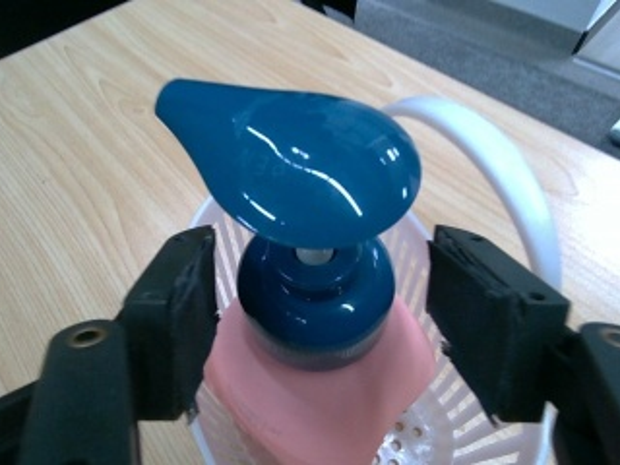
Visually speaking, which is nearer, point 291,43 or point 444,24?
point 291,43

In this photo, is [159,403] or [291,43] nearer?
[159,403]

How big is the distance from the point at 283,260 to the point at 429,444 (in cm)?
16.0

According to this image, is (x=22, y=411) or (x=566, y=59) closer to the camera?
(x=22, y=411)

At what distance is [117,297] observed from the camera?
0.239 metres

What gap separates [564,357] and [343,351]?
3.7 cm

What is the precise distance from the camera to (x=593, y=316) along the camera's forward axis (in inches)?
9.11

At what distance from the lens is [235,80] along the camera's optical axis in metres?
0.353

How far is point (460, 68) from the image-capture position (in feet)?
4.463

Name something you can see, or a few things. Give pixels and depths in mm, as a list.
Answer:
- white basket (496, 169): 103 mm
- pump bottle (316, 291): 75 mm

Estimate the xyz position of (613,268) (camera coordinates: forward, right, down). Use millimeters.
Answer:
(248, 172, 20)

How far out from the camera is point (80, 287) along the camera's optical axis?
0.798ft

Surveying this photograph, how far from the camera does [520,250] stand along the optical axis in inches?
10.12

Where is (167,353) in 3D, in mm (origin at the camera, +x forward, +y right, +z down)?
(67, -23, 20)

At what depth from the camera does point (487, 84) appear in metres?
1.310

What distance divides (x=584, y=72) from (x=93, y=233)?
151.7 centimetres

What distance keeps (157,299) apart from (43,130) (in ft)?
1.087

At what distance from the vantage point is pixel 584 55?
1361 mm
